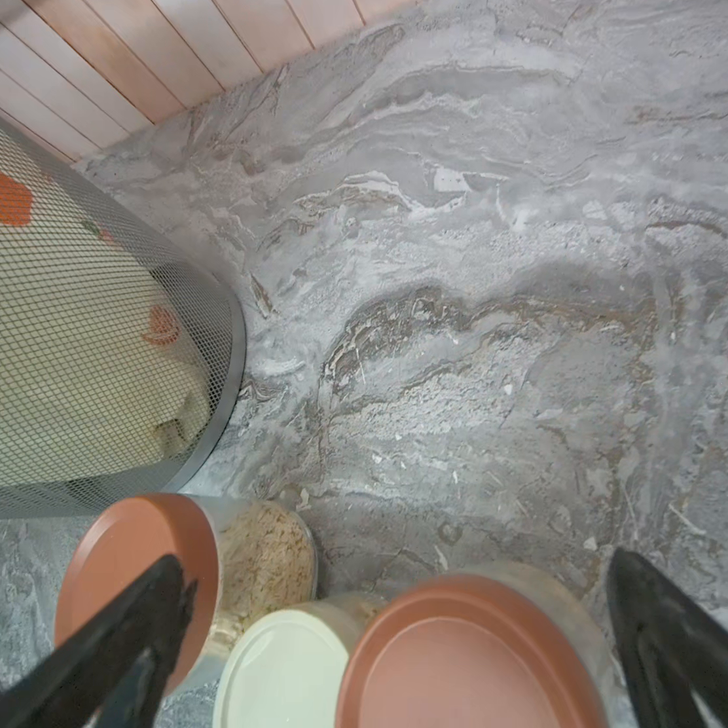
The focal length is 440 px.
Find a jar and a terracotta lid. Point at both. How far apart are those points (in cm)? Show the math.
Jar: at (242, 546), depth: about 24.0 cm
Terracotta lid: at (460, 658), depth: about 13.9 cm
Gap across the image: about 10.7 cm
Depth gap = 24.0 - 13.9 = 10.1 cm
Total distance = sqrt(gap across the image^2 + depth gap^2) = sqrt(10.7^2 + 10.1^2) = 14.7 cm
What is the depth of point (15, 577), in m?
0.405
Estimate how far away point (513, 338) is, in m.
0.279
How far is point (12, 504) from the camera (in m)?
0.275
